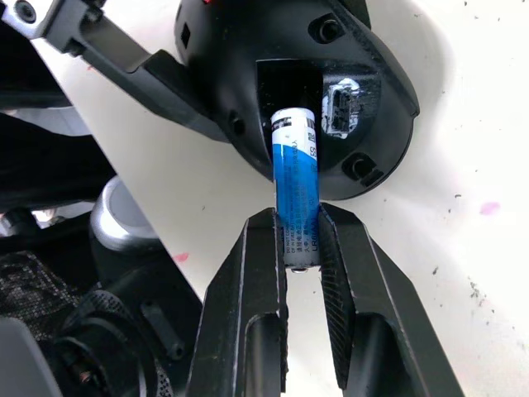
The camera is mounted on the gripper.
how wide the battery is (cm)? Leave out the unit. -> 1.2
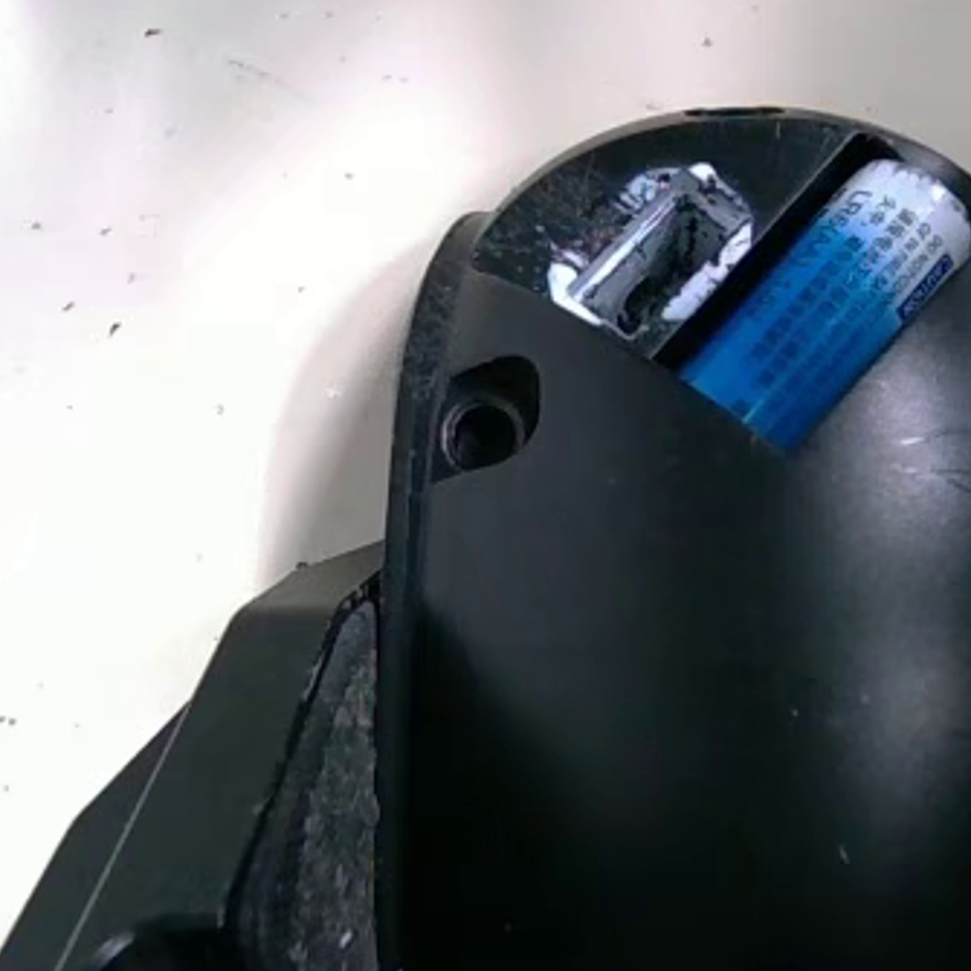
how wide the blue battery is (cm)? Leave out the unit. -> 1.0
